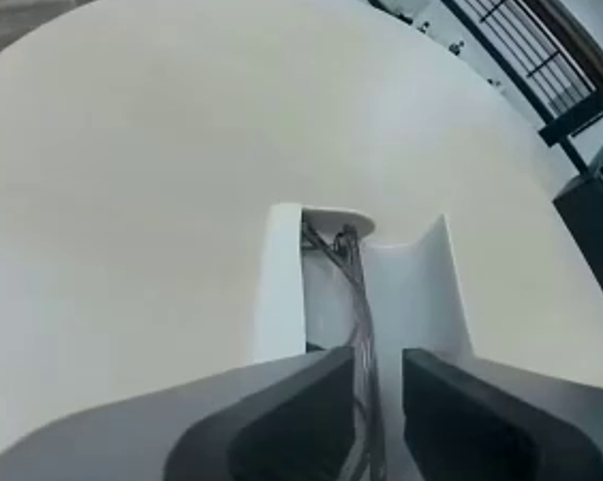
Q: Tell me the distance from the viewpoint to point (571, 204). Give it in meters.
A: The camera is 0.384 m from point (571, 204).
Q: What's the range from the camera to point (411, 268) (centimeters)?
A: About 18.2 cm.
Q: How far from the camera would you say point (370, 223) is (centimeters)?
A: Roughly 18.1 cm.
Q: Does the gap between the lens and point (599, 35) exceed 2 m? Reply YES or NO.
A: YES
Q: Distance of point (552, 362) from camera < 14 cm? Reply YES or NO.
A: NO
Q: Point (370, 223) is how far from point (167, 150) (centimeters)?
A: roughly 11.6 cm
